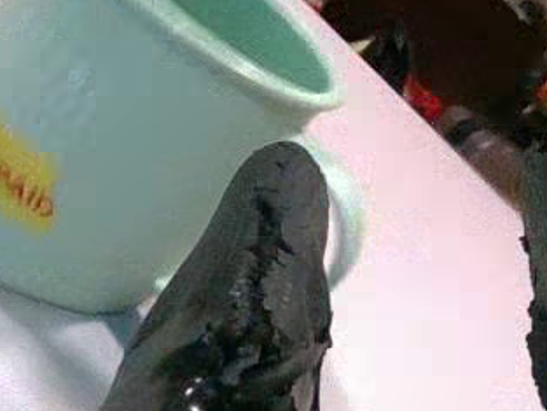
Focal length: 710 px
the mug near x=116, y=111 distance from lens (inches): 5.8
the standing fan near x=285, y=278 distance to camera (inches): Standing fan not found
